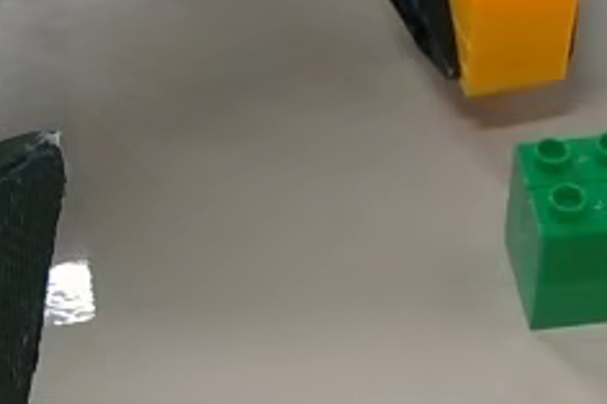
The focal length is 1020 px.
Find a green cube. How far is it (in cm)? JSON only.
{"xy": [585, 227], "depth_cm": 23.0}
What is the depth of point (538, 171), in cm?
24.1
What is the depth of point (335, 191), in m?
0.29
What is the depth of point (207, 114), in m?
0.32
